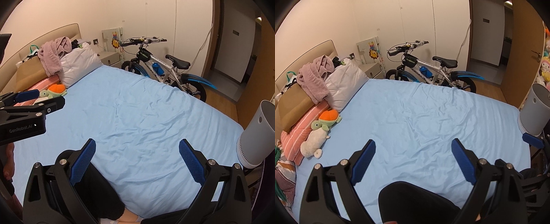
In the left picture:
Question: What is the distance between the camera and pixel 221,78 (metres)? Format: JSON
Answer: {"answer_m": 1.879}

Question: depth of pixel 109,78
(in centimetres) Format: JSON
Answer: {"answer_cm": 84.6}

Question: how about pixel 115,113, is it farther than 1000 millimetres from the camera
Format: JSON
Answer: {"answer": false}

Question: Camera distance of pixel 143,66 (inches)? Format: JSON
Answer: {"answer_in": 47.6}

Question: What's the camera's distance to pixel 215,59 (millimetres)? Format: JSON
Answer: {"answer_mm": 1904}

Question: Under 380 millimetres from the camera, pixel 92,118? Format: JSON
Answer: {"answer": false}

